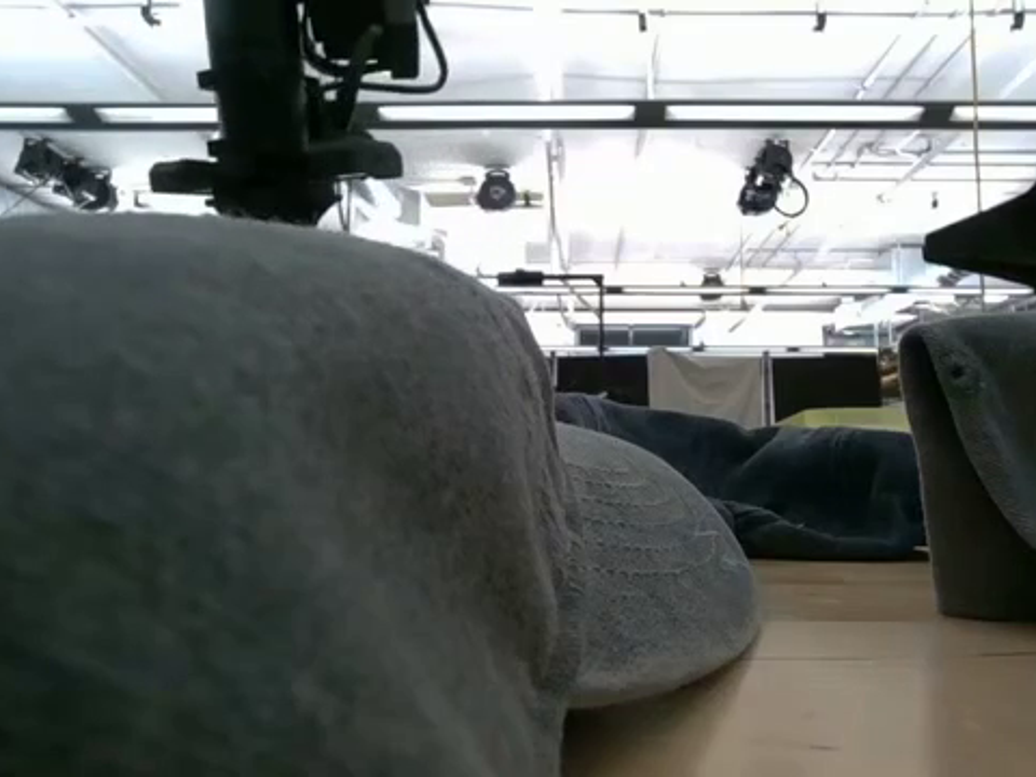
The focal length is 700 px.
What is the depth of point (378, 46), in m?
0.461
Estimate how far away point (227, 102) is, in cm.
43.9
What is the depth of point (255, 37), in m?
0.431
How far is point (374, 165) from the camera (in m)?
0.426
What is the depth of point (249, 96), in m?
0.436
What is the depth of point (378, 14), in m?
0.445
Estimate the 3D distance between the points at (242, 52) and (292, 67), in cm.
2.9
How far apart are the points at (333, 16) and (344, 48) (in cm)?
2.1
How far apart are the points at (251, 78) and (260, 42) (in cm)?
2.3
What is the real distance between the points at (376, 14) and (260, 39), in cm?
7.3
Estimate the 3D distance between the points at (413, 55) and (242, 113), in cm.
11.7
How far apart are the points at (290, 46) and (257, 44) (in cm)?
2.0
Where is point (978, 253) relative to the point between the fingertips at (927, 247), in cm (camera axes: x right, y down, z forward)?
1.6, 1.0, -3.0
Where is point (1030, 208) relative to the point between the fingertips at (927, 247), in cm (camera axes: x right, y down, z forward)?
3.9, -1.4, -4.1
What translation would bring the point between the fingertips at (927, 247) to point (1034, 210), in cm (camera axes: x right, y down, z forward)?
4.1, -1.3, -4.2
